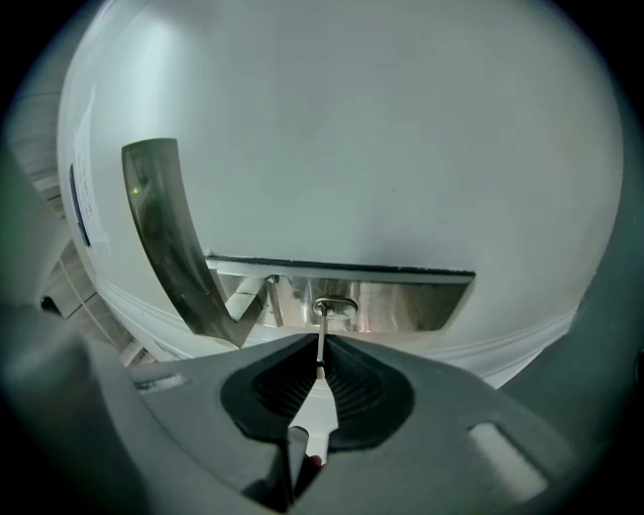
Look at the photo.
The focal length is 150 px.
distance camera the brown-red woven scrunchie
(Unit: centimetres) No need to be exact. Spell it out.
Can't see any brown-red woven scrunchie

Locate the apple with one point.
No apple visible

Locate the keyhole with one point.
(x=335, y=305)

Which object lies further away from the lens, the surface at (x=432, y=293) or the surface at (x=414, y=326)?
The surface at (x=414, y=326)

